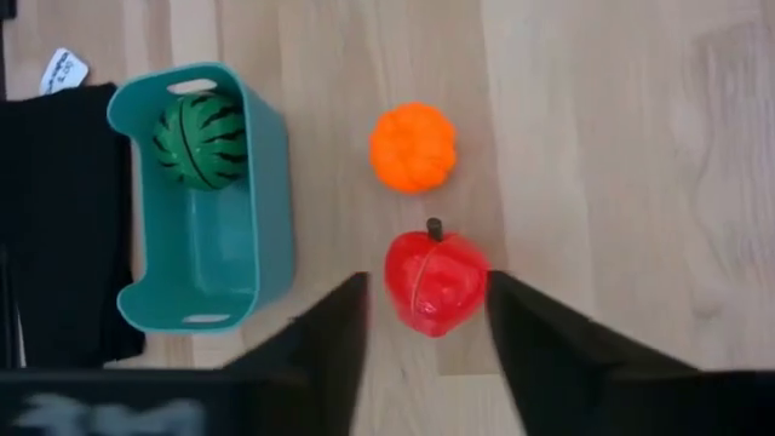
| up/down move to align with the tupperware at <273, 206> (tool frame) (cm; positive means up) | -2.2 |
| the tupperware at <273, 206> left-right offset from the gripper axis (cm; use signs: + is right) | -8.3 |
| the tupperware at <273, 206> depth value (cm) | 24.2 |
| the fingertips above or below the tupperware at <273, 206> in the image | below |
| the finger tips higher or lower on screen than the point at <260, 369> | higher |
